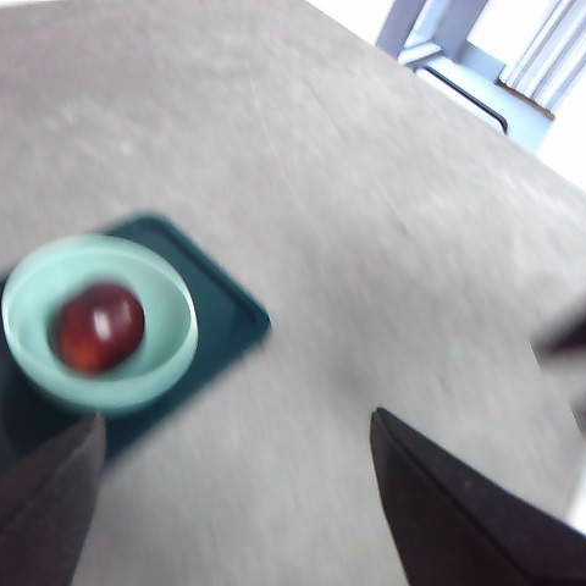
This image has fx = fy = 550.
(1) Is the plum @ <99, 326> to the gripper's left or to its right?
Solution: left
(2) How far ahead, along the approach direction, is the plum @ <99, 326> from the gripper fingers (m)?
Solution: 0.217 m
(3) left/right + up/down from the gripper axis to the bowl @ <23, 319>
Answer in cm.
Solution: 14.5 cm left / 7.4 cm down
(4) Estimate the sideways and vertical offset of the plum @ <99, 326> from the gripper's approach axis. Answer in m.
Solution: 0.090 m left / 0.072 m down
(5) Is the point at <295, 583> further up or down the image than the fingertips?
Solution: down
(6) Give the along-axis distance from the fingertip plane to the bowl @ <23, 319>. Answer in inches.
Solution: 9.2 in
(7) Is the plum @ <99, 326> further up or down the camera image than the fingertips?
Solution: up
